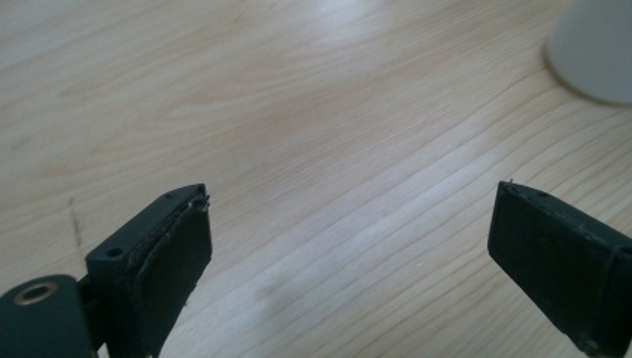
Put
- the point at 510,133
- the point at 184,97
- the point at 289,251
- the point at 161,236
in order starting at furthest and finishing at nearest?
the point at 184,97 → the point at 510,133 → the point at 289,251 → the point at 161,236

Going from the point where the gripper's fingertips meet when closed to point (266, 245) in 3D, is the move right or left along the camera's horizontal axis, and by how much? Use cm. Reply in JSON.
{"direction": "left", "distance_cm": 3.4}

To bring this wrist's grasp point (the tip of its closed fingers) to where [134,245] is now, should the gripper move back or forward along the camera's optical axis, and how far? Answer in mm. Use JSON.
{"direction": "back", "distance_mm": 50}

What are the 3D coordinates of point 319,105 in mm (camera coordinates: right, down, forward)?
(3, -44, 193)

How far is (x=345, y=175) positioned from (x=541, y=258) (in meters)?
0.103

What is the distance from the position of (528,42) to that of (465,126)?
0.082 meters

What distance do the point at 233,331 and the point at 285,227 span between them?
0.052 meters

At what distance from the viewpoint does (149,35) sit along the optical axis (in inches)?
8.96

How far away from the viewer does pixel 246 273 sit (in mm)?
152

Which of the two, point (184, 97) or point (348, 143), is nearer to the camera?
point (348, 143)

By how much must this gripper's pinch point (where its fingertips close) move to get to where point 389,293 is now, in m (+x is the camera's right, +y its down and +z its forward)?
(0.023, 0.045, 0.032)

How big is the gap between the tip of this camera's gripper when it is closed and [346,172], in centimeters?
6.1

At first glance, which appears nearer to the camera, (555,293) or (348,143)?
(555,293)

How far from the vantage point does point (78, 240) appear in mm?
164

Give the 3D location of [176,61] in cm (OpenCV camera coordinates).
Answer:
(-9.2, -7.8, 21.5)

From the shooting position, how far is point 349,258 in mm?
152

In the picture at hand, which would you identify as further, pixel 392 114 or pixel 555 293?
pixel 392 114

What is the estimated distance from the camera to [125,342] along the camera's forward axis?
62 mm

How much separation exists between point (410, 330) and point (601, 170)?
129 mm

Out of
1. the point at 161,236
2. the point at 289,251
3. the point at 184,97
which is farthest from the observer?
the point at 184,97

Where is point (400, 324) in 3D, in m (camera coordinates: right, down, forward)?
(0.037, 0.063, 0.139)

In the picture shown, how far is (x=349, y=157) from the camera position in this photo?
0.176 m

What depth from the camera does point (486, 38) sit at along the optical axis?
0.686 feet

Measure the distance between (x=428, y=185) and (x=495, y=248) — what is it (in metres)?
0.073

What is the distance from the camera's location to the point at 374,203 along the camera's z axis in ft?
0.536

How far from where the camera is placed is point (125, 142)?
0.188 meters

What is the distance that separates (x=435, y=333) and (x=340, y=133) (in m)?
0.109
